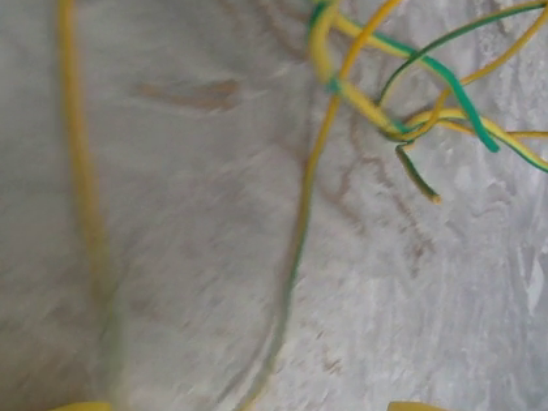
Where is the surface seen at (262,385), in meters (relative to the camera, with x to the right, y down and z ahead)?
(-0.003, 0.045, 0.126)

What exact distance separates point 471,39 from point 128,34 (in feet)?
0.391

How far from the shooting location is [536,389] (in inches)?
12.59

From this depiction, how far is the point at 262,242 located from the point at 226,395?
37 millimetres

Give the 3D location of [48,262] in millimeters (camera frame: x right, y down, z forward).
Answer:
(-36, 9, 80)

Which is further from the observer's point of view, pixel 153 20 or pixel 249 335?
pixel 249 335

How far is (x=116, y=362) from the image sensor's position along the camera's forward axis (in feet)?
0.305

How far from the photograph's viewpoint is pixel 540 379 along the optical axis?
319mm

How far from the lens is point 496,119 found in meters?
0.189

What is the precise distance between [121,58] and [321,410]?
4.44 inches

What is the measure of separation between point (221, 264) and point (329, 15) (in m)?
0.059

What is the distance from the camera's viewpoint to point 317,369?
0.141m

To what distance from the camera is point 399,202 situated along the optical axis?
6.05 inches

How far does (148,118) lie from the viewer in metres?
0.088

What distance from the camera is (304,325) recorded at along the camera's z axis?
0.436 feet

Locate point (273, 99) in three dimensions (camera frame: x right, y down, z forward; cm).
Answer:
(0.0, -2.2, 10.9)

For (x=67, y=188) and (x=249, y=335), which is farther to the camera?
(x=249, y=335)

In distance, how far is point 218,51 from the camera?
0.096 meters

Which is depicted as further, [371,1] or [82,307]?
[371,1]

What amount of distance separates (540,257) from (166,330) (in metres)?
0.225

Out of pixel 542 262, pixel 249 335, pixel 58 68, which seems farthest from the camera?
pixel 542 262

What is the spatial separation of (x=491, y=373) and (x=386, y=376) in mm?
106

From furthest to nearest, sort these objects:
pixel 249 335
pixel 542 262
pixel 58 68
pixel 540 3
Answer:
pixel 542 262 > pixel 540 3 > pixel 249 335 > pixel 58 68
